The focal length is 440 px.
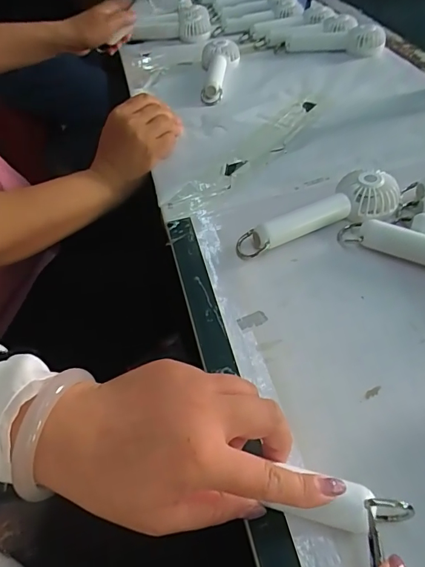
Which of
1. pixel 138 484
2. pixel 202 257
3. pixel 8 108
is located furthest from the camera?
pixel 8 108

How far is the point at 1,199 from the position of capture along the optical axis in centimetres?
42.7

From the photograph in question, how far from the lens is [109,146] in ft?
1.67

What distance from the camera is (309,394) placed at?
0.31m

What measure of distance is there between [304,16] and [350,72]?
0.19 metres

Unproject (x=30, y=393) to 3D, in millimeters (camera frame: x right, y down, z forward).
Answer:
(-94, 57, 226)

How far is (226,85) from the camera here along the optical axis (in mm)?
637

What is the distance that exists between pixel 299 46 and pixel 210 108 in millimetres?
227

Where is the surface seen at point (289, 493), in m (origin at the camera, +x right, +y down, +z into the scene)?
(0.039, 0.107, 0.224)

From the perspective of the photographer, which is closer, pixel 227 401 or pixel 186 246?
pixel 227 401

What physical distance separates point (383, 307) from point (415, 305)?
2.6 centimetres

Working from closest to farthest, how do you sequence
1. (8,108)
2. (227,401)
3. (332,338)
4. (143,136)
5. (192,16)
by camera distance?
(227,401) → (332,338) → (143,136) → (192,16) → (8,108)

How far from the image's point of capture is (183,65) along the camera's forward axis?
70.6cm

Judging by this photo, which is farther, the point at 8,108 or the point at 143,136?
the point at 8,108

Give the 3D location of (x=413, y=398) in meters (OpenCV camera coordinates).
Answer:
(0.136, 0.078, 0.297)

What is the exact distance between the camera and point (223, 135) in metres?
0.54

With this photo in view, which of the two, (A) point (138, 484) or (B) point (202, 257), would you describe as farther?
(B) point (202, 257)

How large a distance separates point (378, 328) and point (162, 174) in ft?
0.97

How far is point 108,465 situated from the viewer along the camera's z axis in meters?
0.21

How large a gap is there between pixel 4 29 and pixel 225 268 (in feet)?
1.75

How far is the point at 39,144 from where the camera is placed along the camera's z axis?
1.29 metres

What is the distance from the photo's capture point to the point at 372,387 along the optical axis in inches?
12.02

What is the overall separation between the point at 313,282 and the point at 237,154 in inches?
8.36
